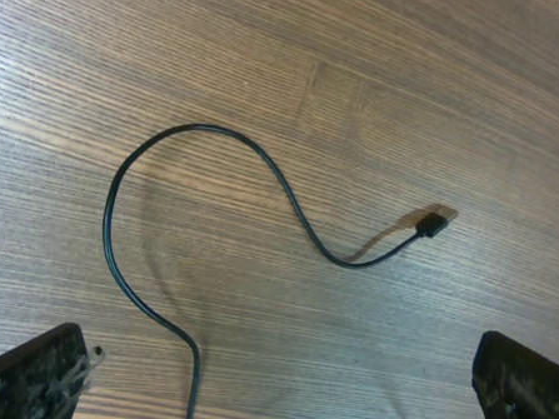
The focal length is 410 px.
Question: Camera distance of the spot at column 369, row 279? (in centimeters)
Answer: 27.3 cm

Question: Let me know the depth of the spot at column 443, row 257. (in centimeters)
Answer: 28.8 cm

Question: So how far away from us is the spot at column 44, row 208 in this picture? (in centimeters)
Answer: 21.0 cm

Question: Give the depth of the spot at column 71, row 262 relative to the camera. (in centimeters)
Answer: 21.7 cm

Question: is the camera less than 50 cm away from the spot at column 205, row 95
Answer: Yes

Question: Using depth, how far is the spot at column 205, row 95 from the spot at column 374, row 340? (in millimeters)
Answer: 195 mm

